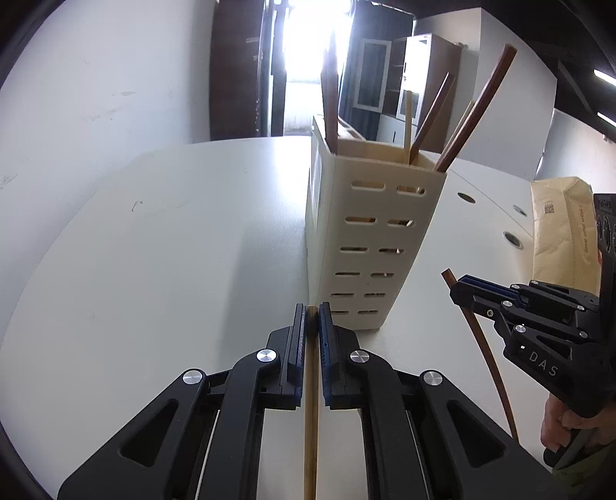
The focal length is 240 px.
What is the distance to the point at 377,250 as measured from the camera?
14.5 cm

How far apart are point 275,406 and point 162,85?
132.4cm

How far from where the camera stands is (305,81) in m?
2.412

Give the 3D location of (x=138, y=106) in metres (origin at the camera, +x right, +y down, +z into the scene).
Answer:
(-0.692, -0.592, 0.619)

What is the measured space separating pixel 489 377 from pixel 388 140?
2670 mm

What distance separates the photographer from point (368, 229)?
0.135m

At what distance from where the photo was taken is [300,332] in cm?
9.3

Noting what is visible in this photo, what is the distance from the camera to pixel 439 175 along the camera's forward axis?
0.111 m

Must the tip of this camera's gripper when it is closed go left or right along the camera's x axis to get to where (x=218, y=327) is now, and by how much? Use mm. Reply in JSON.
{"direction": "left", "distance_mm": 95}

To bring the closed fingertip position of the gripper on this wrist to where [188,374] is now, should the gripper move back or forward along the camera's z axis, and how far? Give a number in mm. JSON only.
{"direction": "back", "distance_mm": 71}

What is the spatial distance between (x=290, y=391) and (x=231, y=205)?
385 millimetres

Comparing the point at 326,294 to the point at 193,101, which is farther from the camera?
the point at 193,101

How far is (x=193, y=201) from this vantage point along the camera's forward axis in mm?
404

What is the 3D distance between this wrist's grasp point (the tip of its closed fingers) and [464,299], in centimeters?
10.9

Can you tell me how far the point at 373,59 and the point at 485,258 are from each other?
2.845 m

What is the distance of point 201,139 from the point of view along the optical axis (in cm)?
158.3

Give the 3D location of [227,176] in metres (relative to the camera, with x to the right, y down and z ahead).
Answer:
(-0.187, -0.174, 0.490)

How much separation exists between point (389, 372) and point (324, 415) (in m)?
0.141

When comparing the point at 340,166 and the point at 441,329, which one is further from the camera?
the point at 441,329

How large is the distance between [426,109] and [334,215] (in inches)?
90.98

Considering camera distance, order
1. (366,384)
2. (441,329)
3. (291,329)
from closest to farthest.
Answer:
1. (366,384)
2. (291,329)
3. (441,329)

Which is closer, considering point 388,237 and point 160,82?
point 388,237

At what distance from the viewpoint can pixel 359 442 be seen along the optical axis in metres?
0.146

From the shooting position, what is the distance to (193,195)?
423 mm

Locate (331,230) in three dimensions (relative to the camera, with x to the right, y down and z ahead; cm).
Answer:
(1.2, -1.3, 13.5)

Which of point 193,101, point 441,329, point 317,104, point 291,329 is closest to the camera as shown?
point 291,329

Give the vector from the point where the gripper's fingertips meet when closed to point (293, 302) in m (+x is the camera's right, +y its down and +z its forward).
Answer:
(-0.019, 0.019, 0.127)
